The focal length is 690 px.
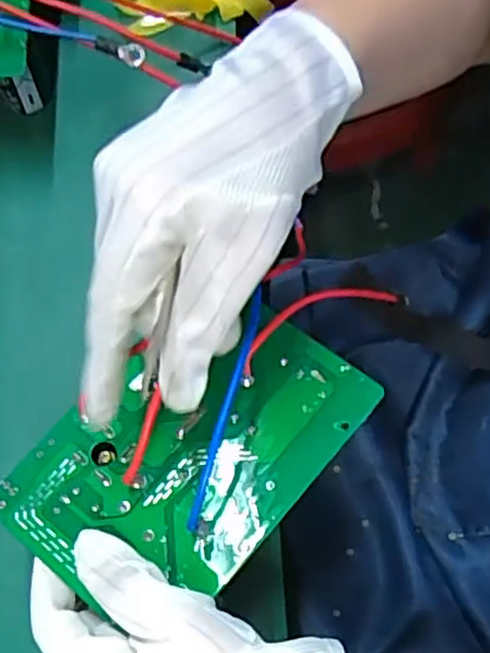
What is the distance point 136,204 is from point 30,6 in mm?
247

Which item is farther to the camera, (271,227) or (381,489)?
(381,489)

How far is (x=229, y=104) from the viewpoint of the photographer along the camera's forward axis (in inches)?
10.39

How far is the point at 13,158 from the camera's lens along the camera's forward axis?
46.6cm

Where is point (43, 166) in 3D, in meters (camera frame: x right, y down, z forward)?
(-0.129, -0.098, 0.465)

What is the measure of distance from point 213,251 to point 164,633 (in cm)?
14.6

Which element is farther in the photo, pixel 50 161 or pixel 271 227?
pixel 50 161

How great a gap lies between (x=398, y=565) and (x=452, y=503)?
66 millimetres

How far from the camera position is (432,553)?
0.423m

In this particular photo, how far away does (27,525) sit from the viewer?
299mm

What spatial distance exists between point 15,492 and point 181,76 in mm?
282

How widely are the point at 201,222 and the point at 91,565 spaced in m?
0.148

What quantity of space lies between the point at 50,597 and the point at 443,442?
0.290 metres

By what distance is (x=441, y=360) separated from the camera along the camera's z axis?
0.474 m

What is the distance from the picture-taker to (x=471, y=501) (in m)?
0.433

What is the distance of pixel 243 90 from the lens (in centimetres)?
26.7

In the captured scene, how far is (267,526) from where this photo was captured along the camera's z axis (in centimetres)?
29.2

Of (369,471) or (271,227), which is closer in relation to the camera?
(271,227)

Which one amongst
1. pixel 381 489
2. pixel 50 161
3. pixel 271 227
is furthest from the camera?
pixel 50 161

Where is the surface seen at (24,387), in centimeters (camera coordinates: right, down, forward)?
(-12.6, 3.7, 39.0)

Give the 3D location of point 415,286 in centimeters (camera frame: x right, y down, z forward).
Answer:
(12.1, -2.4, 50.7)

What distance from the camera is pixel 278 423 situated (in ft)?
1.034

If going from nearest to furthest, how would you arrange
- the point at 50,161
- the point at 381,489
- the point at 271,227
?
the point at 271,227 → the point at 381,489 → the point at 50,161
